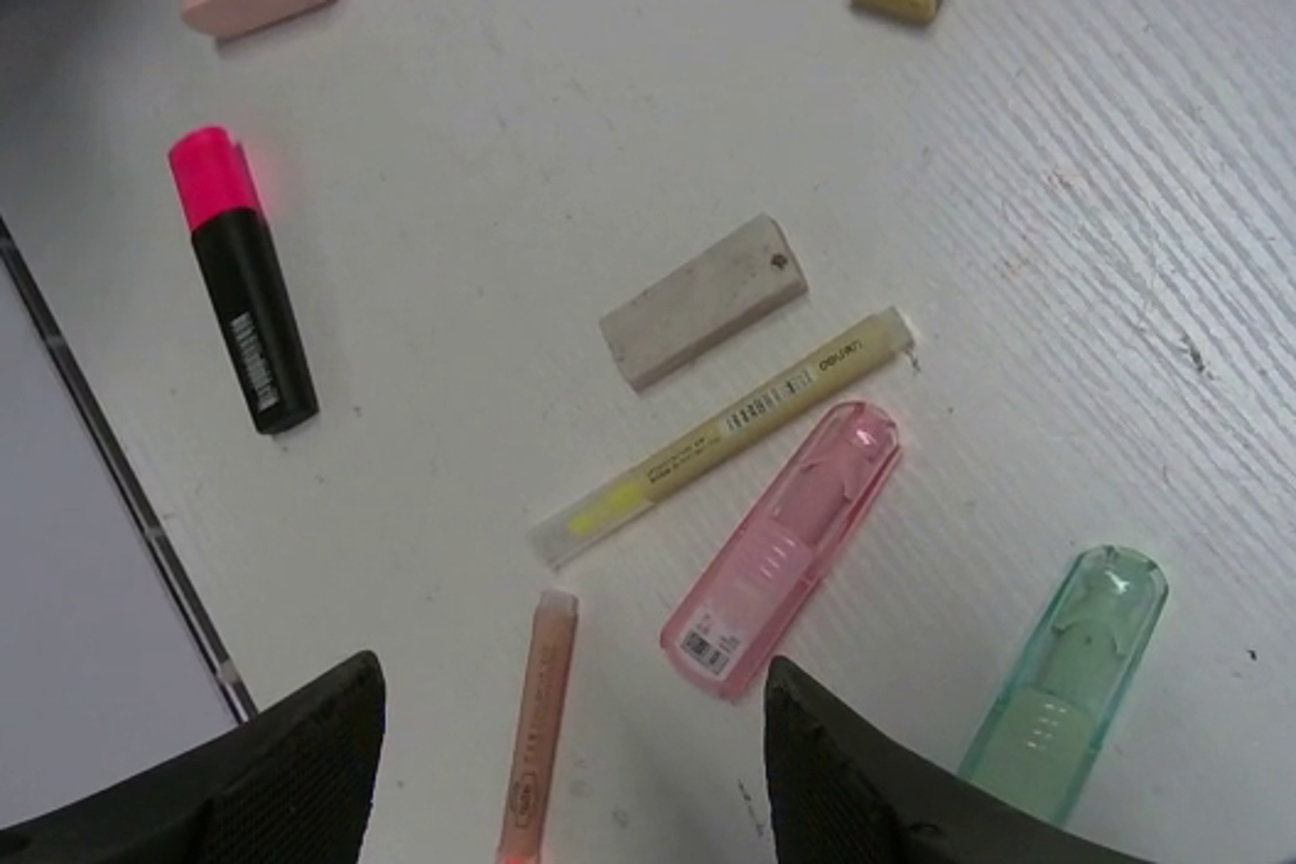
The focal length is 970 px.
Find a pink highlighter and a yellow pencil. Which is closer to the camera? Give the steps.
Pink highlighter: pixel (239, 276), depth ≈ 32.1 cm
Yellow pencil: pixel (722, 438), depth ≈ 25.3 cm
Depths: 25.3 < 32.1
Closer to the camera: yellow pencil
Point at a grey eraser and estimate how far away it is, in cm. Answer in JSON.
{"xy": [703, 300], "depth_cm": 25.2}
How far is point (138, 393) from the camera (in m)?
0.367
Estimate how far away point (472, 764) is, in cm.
30.6
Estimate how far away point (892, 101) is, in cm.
23.9
